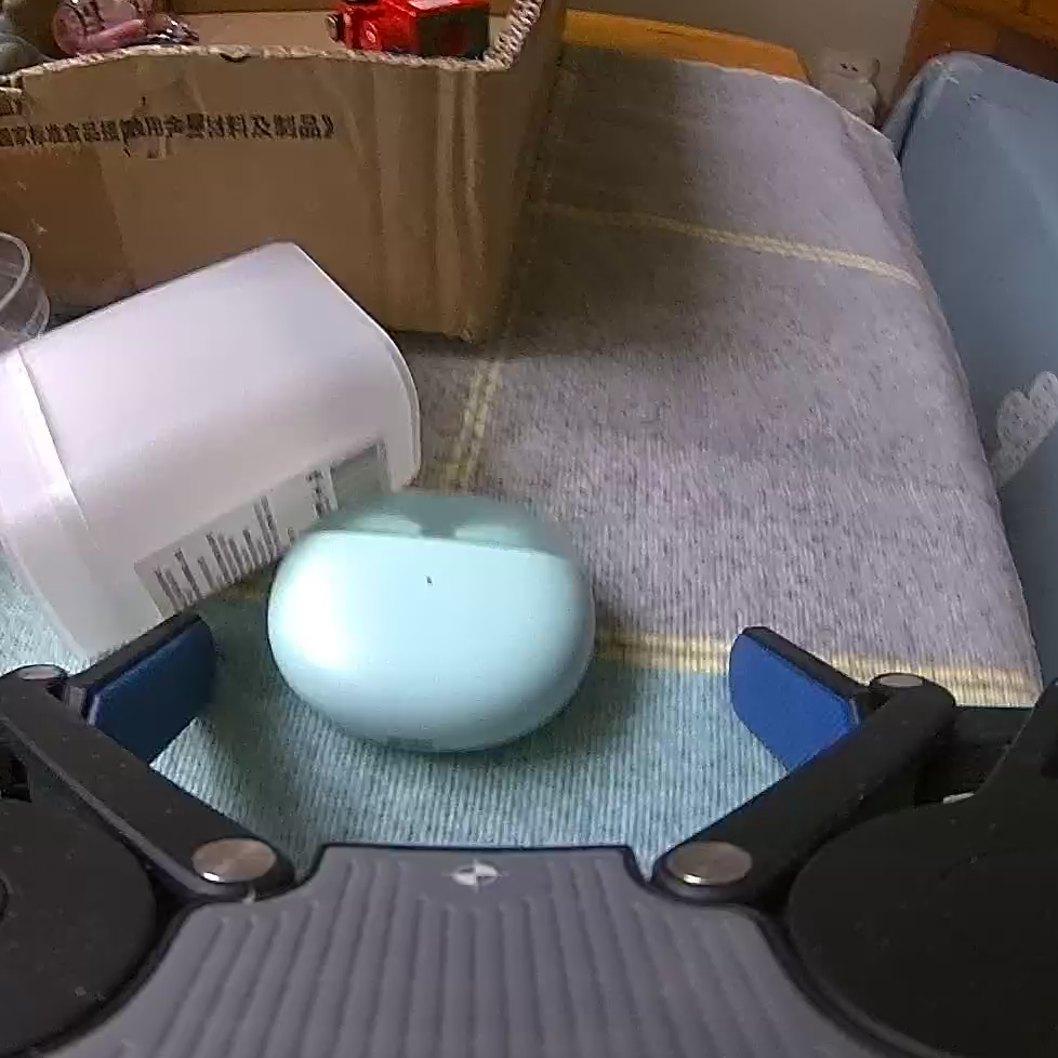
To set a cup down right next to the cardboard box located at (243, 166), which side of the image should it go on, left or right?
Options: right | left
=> left
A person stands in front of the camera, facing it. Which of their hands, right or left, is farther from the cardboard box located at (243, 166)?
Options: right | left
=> left
